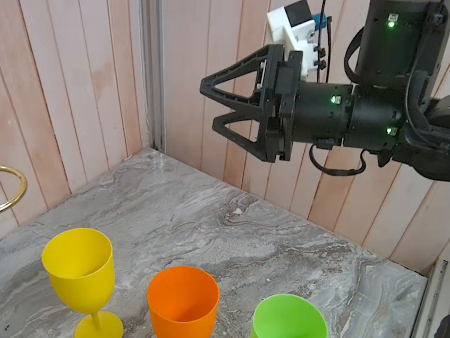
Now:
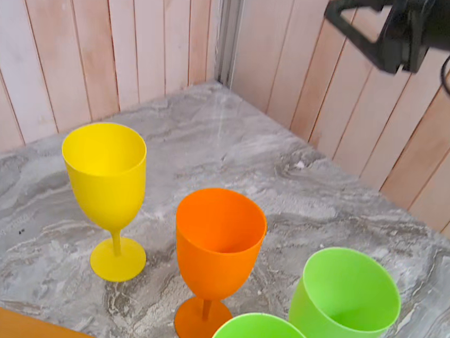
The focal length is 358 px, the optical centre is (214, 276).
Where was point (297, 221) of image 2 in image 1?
[244, 262]
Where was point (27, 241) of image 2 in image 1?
[14, 336]
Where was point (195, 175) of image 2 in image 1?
[150, 240]
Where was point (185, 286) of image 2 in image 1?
out of view
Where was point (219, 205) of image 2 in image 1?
[179, 279]
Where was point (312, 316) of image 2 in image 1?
out of view
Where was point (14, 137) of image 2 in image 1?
out of view
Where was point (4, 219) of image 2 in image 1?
out of view
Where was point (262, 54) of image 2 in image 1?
[188, 120]
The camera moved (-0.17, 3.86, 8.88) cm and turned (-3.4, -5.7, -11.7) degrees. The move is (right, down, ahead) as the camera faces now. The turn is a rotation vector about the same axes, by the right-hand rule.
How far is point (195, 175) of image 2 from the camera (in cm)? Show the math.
In image 1: (150, 240)
Lens distortion: small, but non-square pixels can throw off triangulation
Estimated depth ≈ 61.9 cm
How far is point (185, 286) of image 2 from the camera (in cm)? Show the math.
In image 1: out of view, so can't triangulate
Estimated depth ≈ 48.2 cm
